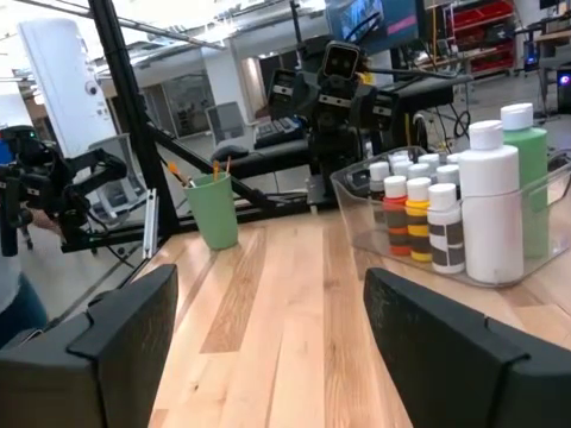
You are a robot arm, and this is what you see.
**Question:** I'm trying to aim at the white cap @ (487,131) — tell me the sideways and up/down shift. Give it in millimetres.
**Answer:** Right 222 mm / up 4 mm

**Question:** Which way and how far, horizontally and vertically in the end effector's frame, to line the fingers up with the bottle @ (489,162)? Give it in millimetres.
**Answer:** Right 223 mm / down 23 mm

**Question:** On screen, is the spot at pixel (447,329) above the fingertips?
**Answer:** No

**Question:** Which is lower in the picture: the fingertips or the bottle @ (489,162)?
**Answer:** The fingertips

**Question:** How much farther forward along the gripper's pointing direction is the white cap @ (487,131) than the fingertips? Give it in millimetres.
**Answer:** 267 mm

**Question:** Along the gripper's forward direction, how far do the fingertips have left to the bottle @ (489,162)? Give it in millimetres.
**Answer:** 256 mm

